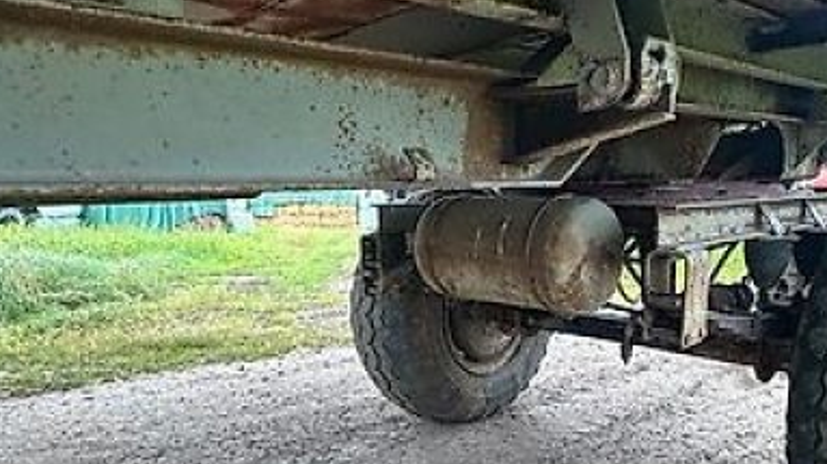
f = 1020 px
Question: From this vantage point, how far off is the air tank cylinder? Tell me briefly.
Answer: I'd say 8.3 ft.

